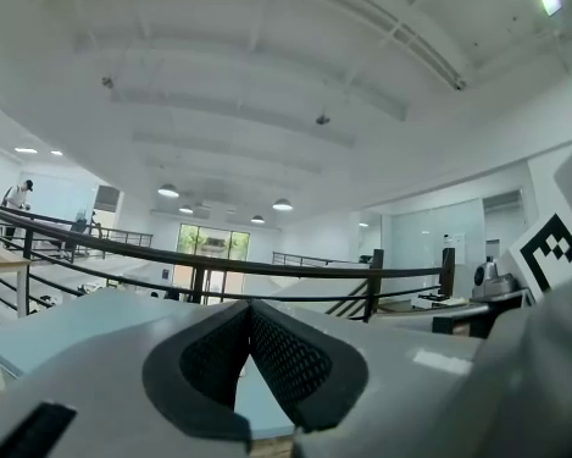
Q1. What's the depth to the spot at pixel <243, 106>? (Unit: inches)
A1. 124.5 in from the camera.

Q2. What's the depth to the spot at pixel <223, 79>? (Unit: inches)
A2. 97.7 in from the camera.

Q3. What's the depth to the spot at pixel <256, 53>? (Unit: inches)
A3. 77.3 in from the camera.

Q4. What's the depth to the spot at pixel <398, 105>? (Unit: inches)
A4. 110.8 in from the camera.

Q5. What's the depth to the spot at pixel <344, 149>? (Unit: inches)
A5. 169.5 in from the camera.

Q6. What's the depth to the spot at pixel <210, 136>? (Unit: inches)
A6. 158.1 in from the camera.

